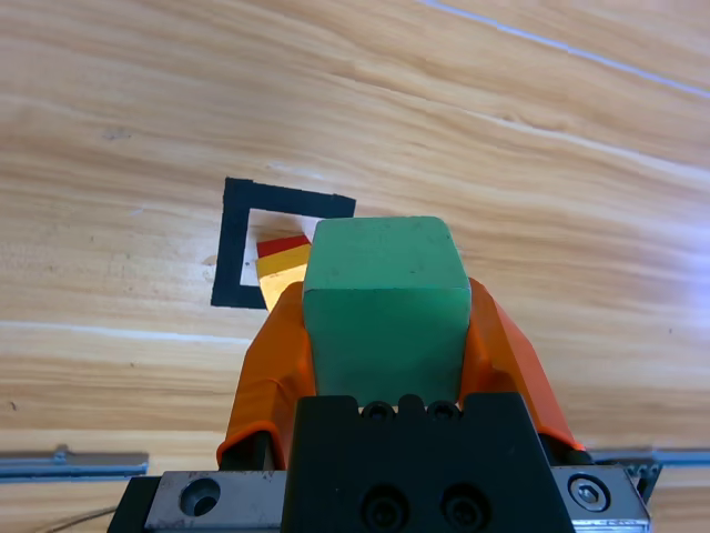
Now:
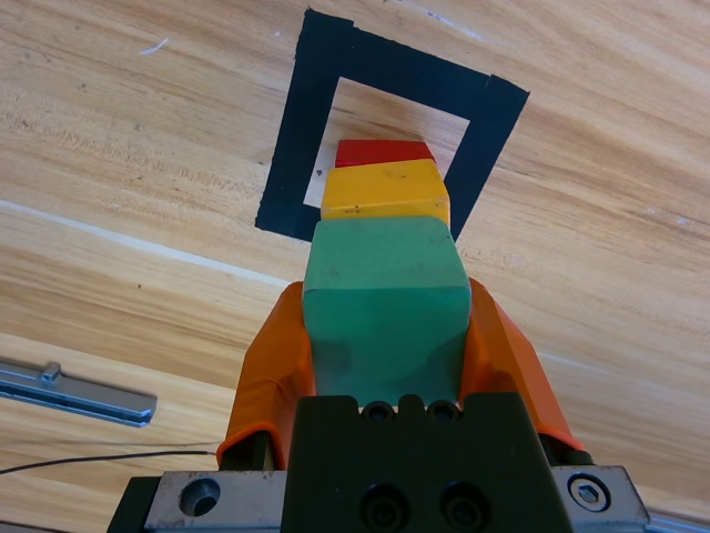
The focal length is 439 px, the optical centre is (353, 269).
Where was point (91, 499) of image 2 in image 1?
out of view
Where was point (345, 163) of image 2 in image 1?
[263, 255]
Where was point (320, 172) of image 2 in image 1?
[247, 263]
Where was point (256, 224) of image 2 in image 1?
[212, 304]
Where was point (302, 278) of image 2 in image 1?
[246, 333]
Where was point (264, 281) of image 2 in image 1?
[224, 342]
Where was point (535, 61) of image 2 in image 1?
[354, 183]
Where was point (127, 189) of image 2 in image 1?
[122, 297]
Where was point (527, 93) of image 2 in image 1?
[355, 200]
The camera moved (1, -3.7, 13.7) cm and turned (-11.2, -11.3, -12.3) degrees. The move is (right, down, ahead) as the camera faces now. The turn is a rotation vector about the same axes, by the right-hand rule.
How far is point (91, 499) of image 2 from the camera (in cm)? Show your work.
Same point in image 1: out of view, so can't triangulate
Depth ≈ 34.7 cm
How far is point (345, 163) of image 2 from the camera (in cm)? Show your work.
Same point in image 1: (263, 255)
Lens distortion: small
With the camera's turn undone = (263, 255) rotated by (11.2, 11.3, 12.3) degrees = (363, 159)
Parallax in x = 363 − 345 = 18 px
Pixels from centre = 363 − 353 = 10 px
Depth = (focal length × move right − pixels from centre × move ahead) ÷ parallax = (439 × 1 − 10 × 13.7) ÷ 18 = (439 − 137) ÷ 18 = 302 ÷ 18 = 16.8 cm
